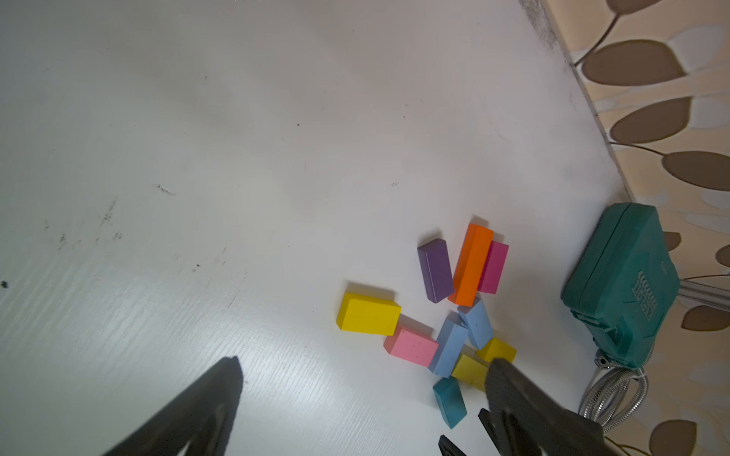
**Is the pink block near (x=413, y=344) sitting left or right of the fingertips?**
right

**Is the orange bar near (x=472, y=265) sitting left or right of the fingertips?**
right

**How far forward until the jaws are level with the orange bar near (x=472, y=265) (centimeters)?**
~18.0 cm

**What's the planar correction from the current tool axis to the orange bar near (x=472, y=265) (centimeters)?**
12.4 cm right, 8.1 cm down

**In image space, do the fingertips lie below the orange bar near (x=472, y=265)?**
yes

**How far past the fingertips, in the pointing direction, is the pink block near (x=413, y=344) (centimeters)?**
~12.8 cm

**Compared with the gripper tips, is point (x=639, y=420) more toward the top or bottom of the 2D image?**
bottom

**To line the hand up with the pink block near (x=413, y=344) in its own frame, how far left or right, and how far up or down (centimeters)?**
5.3 cm right, 14.2 cm down

